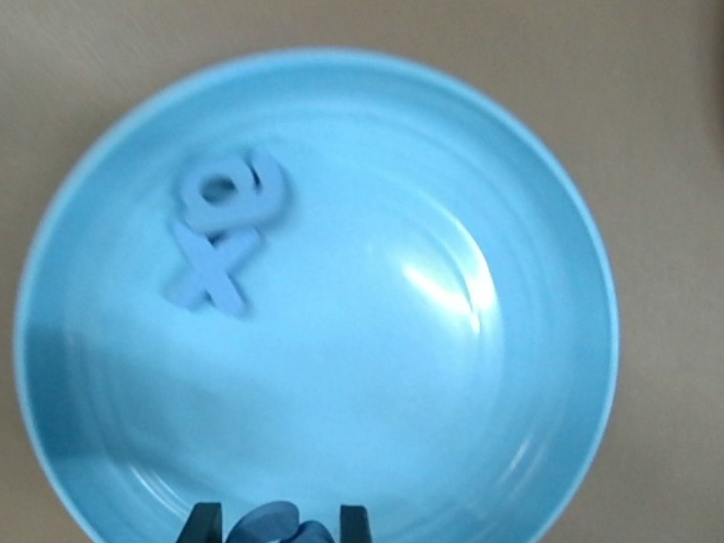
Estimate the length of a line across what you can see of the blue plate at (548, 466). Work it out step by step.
Physical size ≈ 19.5 cm
Opposite edges: (20, 285), (618, 348)
Apparent size = sqrt((618 - 20)^2 + (348 - 285)^2) = 601 px
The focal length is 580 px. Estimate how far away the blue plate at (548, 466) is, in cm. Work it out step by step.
Depth = focal length * physical size / apparent size = 580 * 19.5 / 601 = 18.8 cm
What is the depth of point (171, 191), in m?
0.190
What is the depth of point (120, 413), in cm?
20.6
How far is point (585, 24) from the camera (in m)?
0.195
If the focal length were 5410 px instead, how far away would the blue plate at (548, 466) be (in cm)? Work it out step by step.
Depth = focal length * physical size / apparent size = 5410 * 19.5 / 601 = 175.5 cm
